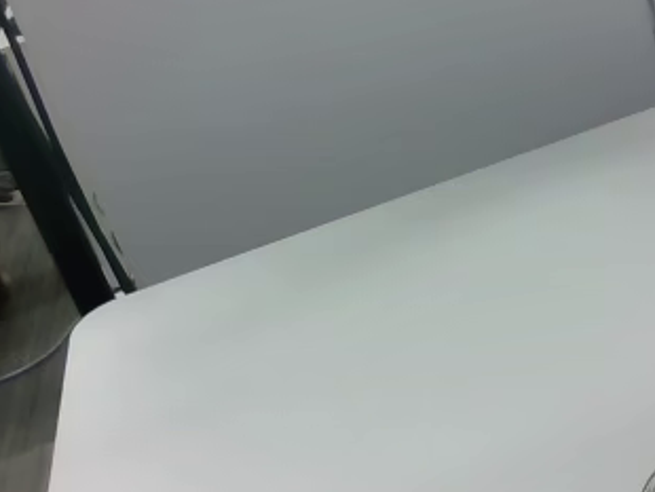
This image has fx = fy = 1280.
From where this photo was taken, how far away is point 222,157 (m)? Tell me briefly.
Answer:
0.835 meters, roughly.
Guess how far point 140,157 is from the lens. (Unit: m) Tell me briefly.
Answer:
Approximately 0.838 meters.
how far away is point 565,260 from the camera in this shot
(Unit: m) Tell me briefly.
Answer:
0.601 meters.
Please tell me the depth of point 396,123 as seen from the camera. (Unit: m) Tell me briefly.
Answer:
0.819 meters.
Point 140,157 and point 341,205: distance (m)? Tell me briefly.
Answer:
Just about 0.136 meters.
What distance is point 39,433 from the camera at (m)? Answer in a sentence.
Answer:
The camera is 2.029 meters from point 39,433.
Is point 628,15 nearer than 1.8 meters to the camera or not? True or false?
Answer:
True
